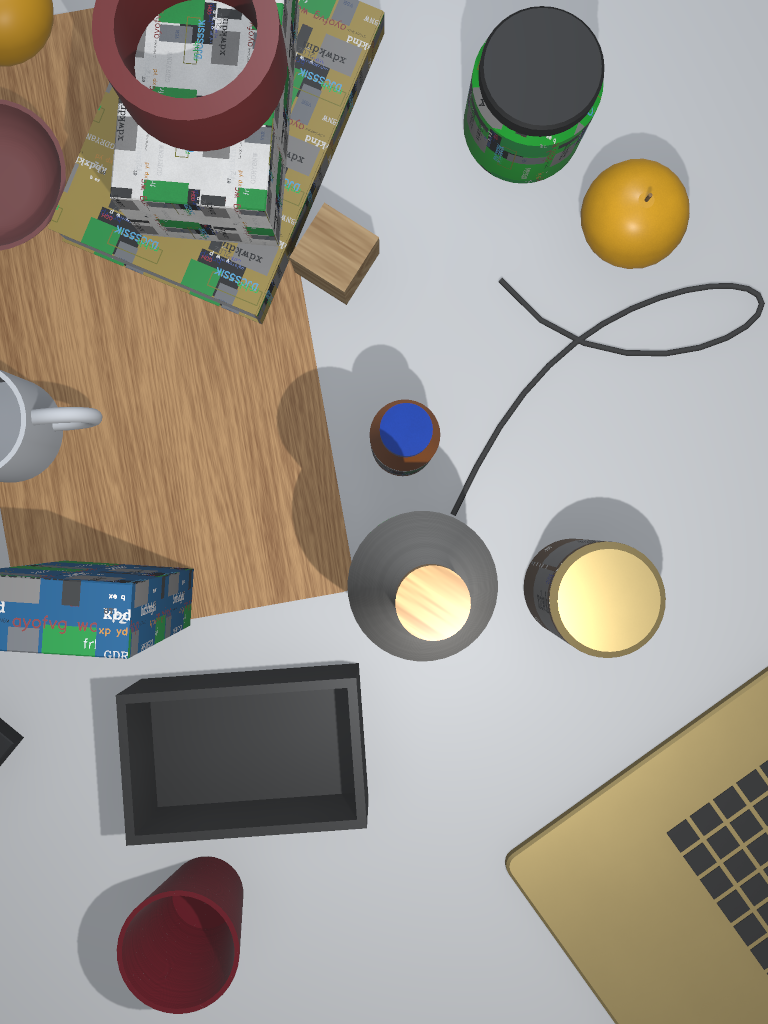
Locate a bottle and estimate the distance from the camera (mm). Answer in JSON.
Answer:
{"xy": [404, 437], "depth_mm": 610}

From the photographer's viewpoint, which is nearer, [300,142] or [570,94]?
[570,94]

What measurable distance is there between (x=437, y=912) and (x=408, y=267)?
1.431ft

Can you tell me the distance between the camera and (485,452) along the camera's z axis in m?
0.73

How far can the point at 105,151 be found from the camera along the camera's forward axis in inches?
27.57

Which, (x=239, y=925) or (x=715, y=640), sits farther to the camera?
(x=715, y=640)

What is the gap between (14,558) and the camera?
0.73m

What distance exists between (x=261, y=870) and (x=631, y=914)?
9.77 inches

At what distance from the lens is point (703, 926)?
71.6cm

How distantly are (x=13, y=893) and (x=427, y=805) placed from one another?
0.28m

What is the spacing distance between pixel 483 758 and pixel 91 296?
0.41 metres

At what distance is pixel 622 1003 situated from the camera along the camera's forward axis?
0.72 metres

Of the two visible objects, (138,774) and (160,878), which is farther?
(160,878)

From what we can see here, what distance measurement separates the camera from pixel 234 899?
2.204 ft

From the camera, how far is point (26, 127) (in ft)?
2.35

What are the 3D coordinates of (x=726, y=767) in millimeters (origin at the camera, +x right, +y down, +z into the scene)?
(227, 170, 717)

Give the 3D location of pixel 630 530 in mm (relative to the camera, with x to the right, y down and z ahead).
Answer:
(167, 13, 731)

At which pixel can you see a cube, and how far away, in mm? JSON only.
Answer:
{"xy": [335, 253], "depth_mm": 690}

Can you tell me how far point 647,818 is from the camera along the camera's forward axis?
0.72m
